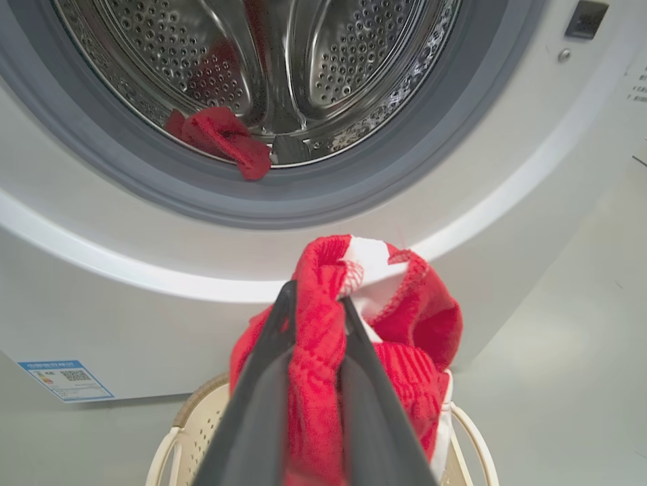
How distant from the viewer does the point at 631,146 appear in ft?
0.788

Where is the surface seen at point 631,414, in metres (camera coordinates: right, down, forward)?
(0.460, 0.256, 0.478)

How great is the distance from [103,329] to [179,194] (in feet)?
0.550

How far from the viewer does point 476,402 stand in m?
0.469

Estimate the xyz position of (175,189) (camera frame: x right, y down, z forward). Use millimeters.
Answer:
(-108, -39, 239)

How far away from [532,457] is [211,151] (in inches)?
20.92

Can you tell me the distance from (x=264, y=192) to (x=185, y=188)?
6.0 cm

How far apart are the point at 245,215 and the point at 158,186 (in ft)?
0.217

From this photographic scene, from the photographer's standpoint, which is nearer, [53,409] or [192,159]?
[192,159]

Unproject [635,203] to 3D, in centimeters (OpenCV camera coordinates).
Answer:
(88.8, -11.1, 91.4)

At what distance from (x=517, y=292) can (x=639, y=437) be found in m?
0.338

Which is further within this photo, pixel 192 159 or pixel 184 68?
pixel 184 68

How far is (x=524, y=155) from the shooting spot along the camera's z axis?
252 mm

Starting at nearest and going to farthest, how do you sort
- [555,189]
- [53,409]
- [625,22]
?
[625,22] < [555,189] < [53,409]

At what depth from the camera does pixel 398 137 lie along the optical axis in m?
0.253

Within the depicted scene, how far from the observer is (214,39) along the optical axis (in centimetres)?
48.8

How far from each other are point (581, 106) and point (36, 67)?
1.125 ft

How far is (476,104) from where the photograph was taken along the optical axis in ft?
0.713

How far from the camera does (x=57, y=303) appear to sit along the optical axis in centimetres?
27.3

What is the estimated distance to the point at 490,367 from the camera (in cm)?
51.3

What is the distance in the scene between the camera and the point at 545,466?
41.6 centimetres

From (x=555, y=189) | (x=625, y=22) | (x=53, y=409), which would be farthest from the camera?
(x=53, y=409)
